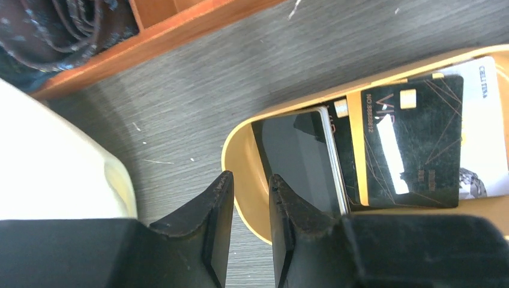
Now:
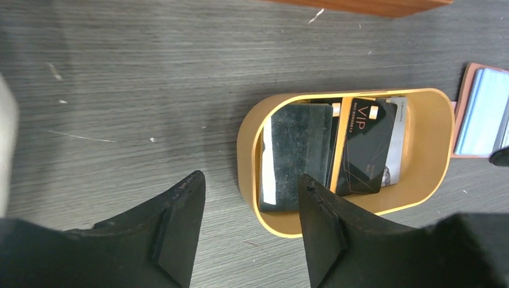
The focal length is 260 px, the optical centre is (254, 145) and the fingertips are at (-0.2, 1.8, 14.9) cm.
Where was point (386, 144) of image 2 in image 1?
[452, 139]
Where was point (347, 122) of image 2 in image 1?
[362, 120]
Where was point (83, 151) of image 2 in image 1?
[161, 170]
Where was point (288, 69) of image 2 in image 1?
[280, 76]
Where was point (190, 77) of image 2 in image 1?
[200, 109]
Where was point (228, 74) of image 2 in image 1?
[226, 99]
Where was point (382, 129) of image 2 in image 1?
[434, 118]
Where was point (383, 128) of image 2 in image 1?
[436, 116]
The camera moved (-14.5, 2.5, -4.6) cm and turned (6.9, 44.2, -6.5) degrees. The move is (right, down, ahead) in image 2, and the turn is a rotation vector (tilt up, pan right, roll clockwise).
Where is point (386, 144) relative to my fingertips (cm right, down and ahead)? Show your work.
Match in image 1: (452, 139)
Lens distortion: small
Without the rotation = (452, 139) rotated by (-6.9, -44.2, 6.5) degrees = (221, 178)
Shift in x = 221 - 386 = -165 px
Pixels from centre = 221 - 254 = -33 px
Depth = (focal length × move right - pixels from centre × move ahead) / shift = (260 × (-14.5) - (-33) × (-4.6)) / (-165) = (-3770 - 151.8) / (-165) = -3921.8 / (-165) = 23.8 cm
Right of the camera = (x - centre x) × depth / focal length = (386 - 254) × 23.8 / 260 = 12.1 cm
Down from the camera = (y - centre y) × depth / focal length = (144 - 145) × 23.8 / 260 = -0.1 cm
From the fingertips = (right, down, depth) - fingertips = (12.1, -0.1, 23.8) - (-0.2, 1.8, 14.9) = (12.3, -1.9, 8.9) cm
Would closing now pinch that exact spot? no
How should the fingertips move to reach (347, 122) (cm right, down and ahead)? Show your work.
Match in image 1: (362, 120)
Lens distortion: small
Without the rotation = (362, 120) rotated by (-6.9, -44.2, 6.5) degrees = (151, 153)
Shift in x = 151 - 347 = -196 px
Pixels from centre = 151 - 254 = -103 px
Depth = (focal length × move right - pixels from centre × move ahead) / shift = (260 × (-14.5) - (-103) × (-4.6)) / (-196) = (-3770 - 473.8) / (-196) = -4243.8 / (-196) = 21.7 cm
Right of the camera = (x - centre x) × depth / focal length = (347 - 254) × 21.7 / 260 = 7.8 cm
Down from the camera = (y - centre y) × depth / focal length = (122 - 145) × 21.7 / 260 = -1.9 cm
From the fingertips = (right, down, depth) - fingertips = (7.8, -1.9, 21.7) - (-0.2, 1.8, 14.9) = (8.0, -3.7, 6.8) cm
Would closing now pinch that exact spot? no
